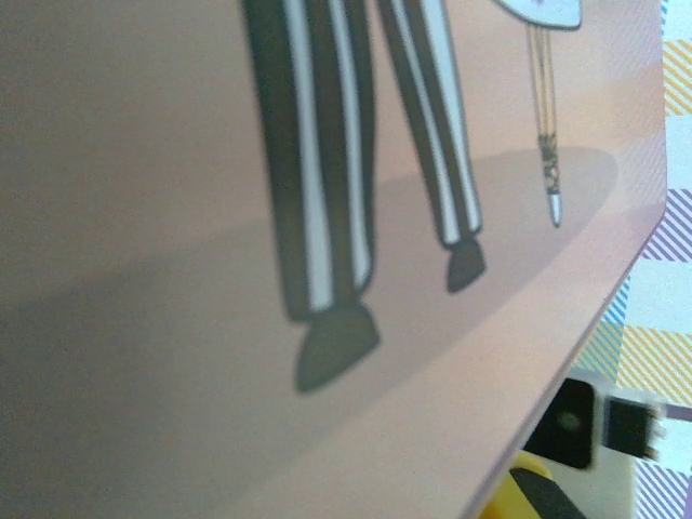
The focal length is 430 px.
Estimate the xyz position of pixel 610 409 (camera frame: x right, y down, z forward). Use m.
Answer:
(0.122, 0.067, 0.189)

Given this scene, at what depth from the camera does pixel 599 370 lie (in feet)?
1.86

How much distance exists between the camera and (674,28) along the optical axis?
1.655 feet

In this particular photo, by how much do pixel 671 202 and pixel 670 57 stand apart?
6.85 inches

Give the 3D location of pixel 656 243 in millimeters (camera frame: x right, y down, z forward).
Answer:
(397, -21, 526)

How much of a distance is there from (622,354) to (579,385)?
446 mm

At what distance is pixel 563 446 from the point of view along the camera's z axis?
19.9 centimetres

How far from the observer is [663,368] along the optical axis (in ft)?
1.74

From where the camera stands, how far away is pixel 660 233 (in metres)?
0.52

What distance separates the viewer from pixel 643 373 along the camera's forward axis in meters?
0.54

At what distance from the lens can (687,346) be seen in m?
0.52

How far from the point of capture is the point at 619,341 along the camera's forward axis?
553 mm

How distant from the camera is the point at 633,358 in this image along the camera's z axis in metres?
0.55

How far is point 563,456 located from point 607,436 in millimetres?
22

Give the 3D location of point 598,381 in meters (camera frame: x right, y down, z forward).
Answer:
(0.121, 0.056, 0.196)
